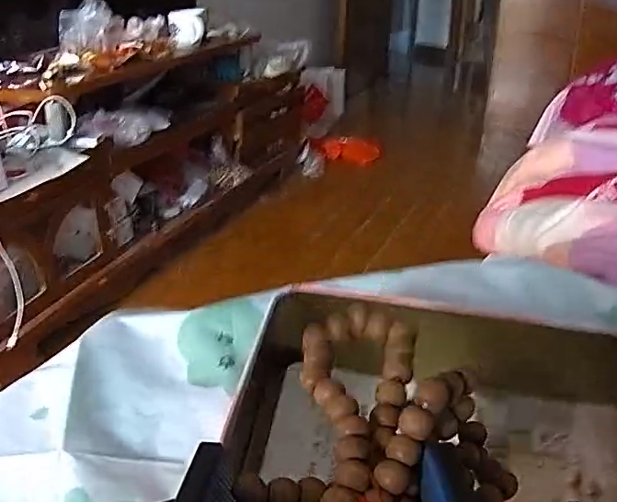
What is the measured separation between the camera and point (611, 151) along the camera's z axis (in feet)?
2.619

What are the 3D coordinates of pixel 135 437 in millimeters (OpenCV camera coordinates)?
(-67, 70, 201)

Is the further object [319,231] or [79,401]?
[319,231]

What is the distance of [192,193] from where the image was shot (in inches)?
62.52

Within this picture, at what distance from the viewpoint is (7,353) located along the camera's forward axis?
1.013 meters

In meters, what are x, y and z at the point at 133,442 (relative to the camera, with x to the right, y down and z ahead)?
(-0.067, 0.072, 0.199)

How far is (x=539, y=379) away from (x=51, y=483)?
202 mm

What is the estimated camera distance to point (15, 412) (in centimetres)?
20.6

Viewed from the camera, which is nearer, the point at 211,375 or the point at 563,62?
the point at 211,375

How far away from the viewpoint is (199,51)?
1370mm

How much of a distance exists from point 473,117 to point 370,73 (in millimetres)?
729

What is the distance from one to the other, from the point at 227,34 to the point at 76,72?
21.41 inches

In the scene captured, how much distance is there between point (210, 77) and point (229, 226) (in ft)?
1.540

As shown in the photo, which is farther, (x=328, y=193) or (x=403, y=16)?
(x=403, y=16)

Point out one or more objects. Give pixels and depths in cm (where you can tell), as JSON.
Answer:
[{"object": "open pink tin box", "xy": [280, 341]}, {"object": "cluttered TV cabinet", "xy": [97, 176], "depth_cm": 118.3}]

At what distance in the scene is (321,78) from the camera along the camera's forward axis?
269.9 cm

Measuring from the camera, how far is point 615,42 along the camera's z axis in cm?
243.7

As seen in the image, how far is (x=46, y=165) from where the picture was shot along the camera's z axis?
1.017m
